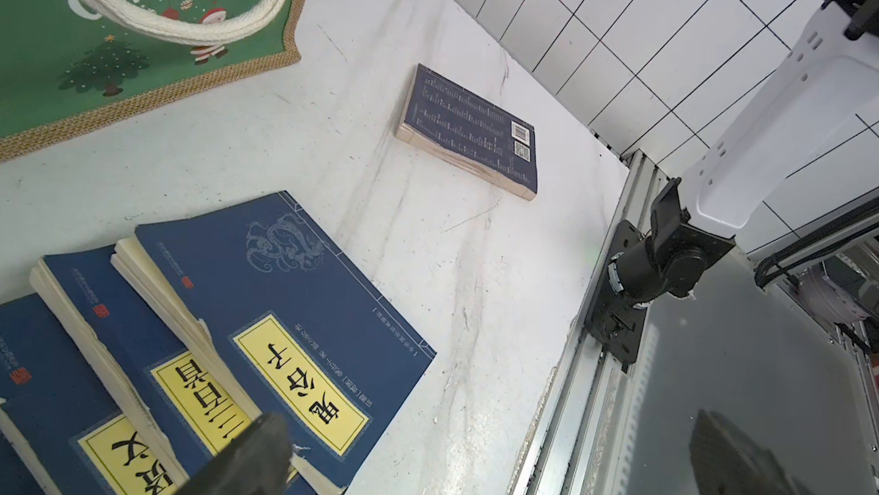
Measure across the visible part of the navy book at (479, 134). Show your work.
Real size ≈ 18.4 cm
Edges: (407, 100), (536, 161)
Size in the image = √((536 - 407)² + (161 - 100)²) = 143 px
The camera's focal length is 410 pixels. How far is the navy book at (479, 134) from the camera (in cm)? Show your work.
Depth = focal length · real size / size in the image = 410 · 18.4 / 143 = 52.8 cm
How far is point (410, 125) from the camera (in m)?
0.452
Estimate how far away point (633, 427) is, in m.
0.424
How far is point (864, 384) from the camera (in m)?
0.729
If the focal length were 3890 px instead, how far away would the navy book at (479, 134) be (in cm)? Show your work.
Depth = focal length · real size / size in the image = 3890 · 18.4 / 143 = 500.5 cm
